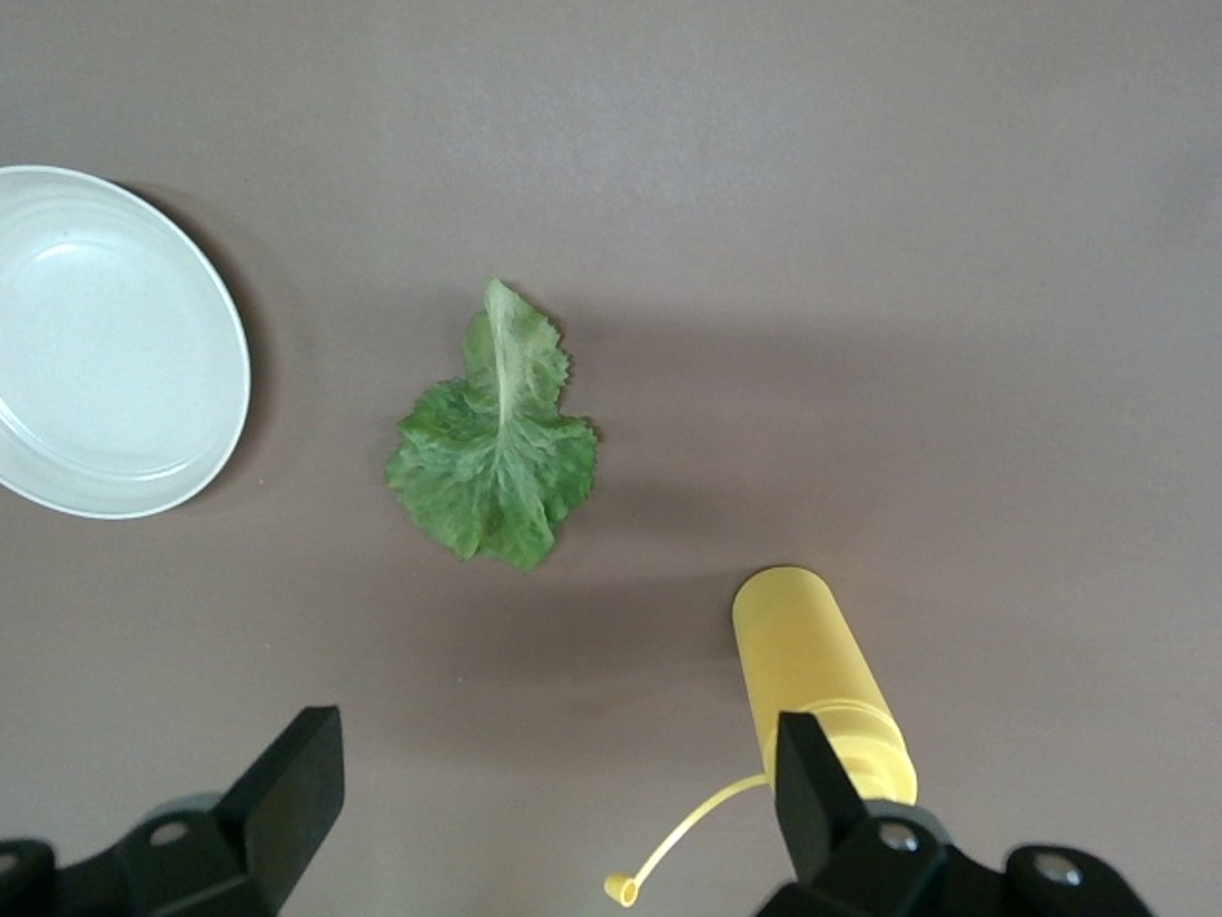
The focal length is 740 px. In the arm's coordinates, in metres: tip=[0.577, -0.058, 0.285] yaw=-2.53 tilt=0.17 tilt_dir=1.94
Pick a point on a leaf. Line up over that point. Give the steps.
Leaf: at (489, 469)
Where the gripper would land: (611, 429)
Error right in the picture ≈ -0.072 m
Error up in the picture ≈ -0.021 m
Picture right, in the arm's axes = (cos(yaw), sin(yaw)) = (cos(-2.53), sin(-2.53)) = (-0.819, -0.574)
Picture up, in the arm's axes = (-sin(yaw), cos(yaw)) = (0.574, -0.819)
Move = error right × picture right + error up × picture up = -0.072 × (-0.819, -0.574) + (-0.021) × (0.574, -0.819) = (0.047, 0.059) m
New position = tip + move = (0.577, -0.058) + (0.047, 0.059) = (0.624, 0.001) m
Distance to move = √(0.047² + 0.059²) = 0.075 m
Lined up already (within 0.02 m)? 0.075 ≥ 0.02, so no
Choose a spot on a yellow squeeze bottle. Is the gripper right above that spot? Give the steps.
Yellow squeeze bottle: at (804, 663)
Where the gripper would land: (611, 429)
Error right in the picture ≈ 0.097 m
Error up in the picture ≈ -0.092 m
Picture right, in the arm's axes = (cos(yaw), sin(yaw)) = (cos(-2.53), sin(-2.53)) = (-0.819, -0.574)
Picture up, in the arm's axes = (-sin(yaw), cos(yaw)) = (0.574, -0.819)
Move = error right × picture right + error up × picture up = 0.097 × (-0.819, -0.574) + (-0.092) × (0.574, -0.819) = (-0.132, 0.020) m
New position = tip + move = (0.577, -0.058) + (-0.132, 0.020) = (0.445, -0.038) m
Distance to move = √((-0.132)² + 0.020²) = 0.134 m
Lined up (within 0.02 m)? 0.134 ≥ 0.02, so no
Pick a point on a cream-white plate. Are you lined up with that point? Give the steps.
Cream-white plate: at (125, 362)
Where the gripper would land: (611, 429)
Error right in the picture ≈ -0.288 m
Error up in the picture ≈ 0.043 m
Picture right, in the arm's axes = (cos(yaw), sin(yaw)) = (cos(-2.53), sin(-2.53)) = (-0.819, -0.574)
Picture up, in the arm's axes = (-sin(yaw), cos(yaw)) = (0.574, -0.819)
Move = error right × picture right + error up × picture up = -0.288 × (-0.819, -0.574) + 0.043 × (0.574, -0.819) = (0.261, 0.130) m
New position = tip + move = (0.577, -0.058) + (0.261, 0.130) = (0.838, 0.072) m
Distance to move = √(0.261² + 0.130²) = 0.292 m
Lined up (within 0.02 m)? 0.292 ≥ 0.02, so no
